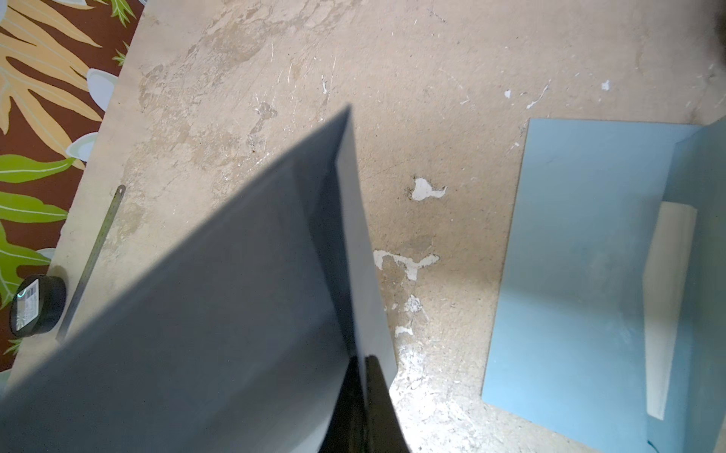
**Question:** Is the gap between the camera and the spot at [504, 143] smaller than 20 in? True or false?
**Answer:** True

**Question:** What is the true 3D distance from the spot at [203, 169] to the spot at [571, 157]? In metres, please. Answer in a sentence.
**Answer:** The 3D distance between the spot at [203, 169] and the spot at [571, 157] comes to 0.403 m.

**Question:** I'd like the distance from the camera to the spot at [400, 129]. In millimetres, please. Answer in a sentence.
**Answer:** Measured from the camera, the spot at [400, 129] is 260 mm away.

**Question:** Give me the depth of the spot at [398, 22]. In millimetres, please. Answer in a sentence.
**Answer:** The spot at [398, 22] sits 289 mm from the camera.

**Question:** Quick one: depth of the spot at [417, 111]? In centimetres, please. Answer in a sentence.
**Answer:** Looking through the camera, the spot at [417, 111] is about 25.9 cm away.

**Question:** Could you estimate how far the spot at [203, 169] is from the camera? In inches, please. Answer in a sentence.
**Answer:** Relative to the camera, the spot at [203, 169] sits at a depth of 13.3 in.

